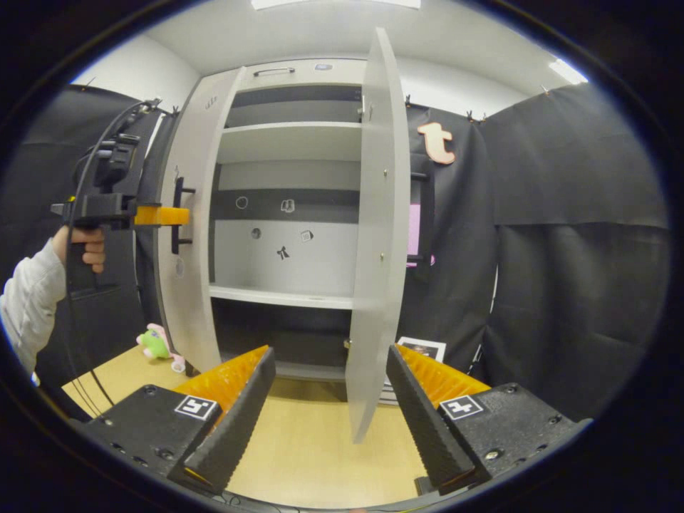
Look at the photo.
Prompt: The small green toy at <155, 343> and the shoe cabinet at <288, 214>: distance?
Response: Straight line: 72.0 centimeters.

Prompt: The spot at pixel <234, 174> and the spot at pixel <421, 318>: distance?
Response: Straight line: 105.3 centimeters.

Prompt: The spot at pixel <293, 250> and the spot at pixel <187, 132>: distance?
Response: Straight line: 50.7 centimeters.

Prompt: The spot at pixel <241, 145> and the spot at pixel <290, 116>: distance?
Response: Straight line: 20.4 centimeters.

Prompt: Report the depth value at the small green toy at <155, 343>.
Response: I'd estimate 55.4 centimeters.

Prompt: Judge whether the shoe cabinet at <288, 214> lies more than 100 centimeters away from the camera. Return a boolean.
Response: false

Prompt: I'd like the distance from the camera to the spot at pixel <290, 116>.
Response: Somewhere near 57.7 centimeters.

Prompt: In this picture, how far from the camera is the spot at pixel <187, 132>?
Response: Approximately 33.4 centimeters.

